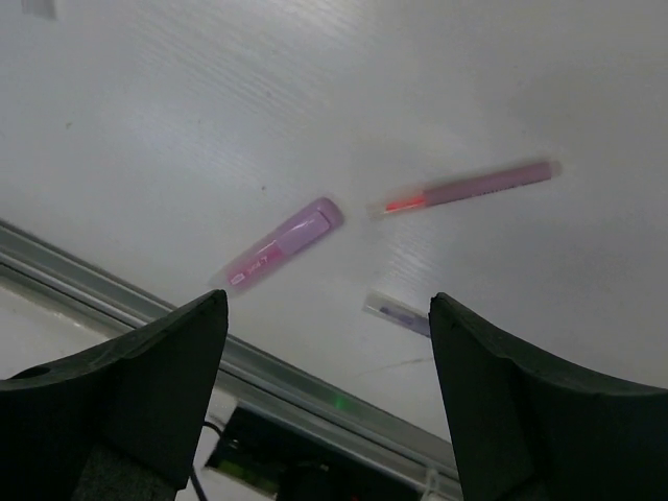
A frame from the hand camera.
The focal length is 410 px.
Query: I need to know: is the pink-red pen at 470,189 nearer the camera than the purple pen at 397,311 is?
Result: yes
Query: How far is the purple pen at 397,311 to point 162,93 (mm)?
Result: That's roughly 222 mm.
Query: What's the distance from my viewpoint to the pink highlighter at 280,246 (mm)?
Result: Roughly 290 mm from the viewpoint.
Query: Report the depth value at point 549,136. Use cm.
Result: Looks like 24.0 cm.
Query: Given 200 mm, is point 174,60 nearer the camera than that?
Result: no
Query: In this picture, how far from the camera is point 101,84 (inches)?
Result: Estimated at 10.6 in.
